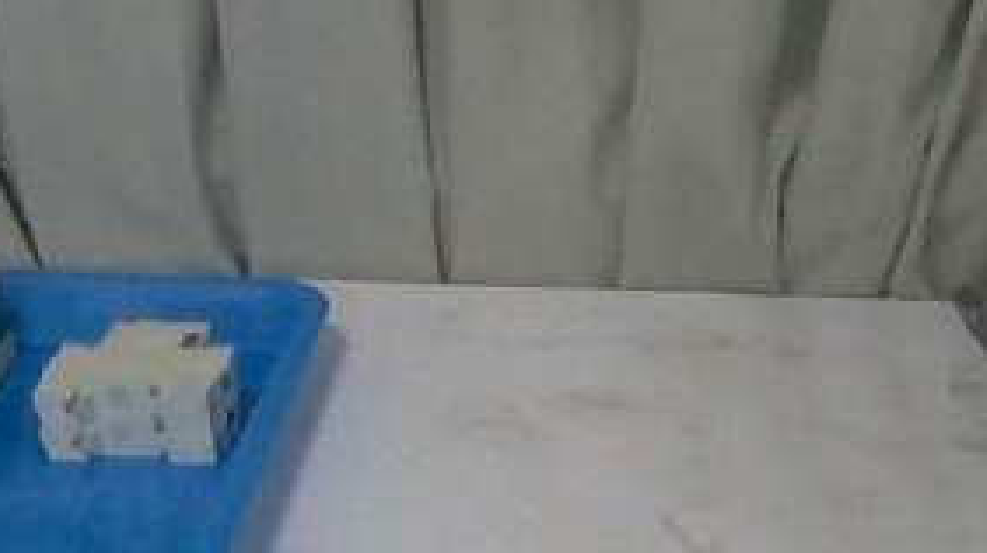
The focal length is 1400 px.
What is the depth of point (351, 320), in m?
0.734
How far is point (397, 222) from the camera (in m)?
0.744
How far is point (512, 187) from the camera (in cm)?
73.1
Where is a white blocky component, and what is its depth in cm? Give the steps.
Position in the image: (152, 386)
Opposite edges: (36, 393), (236, 393)
Apparent size = 236 - 36 = 200 px
Real size ≈ 8.3 cm
Depth = focal length * real size / apparent size = 1400 * 8.3 / 200 = 58.1 cm
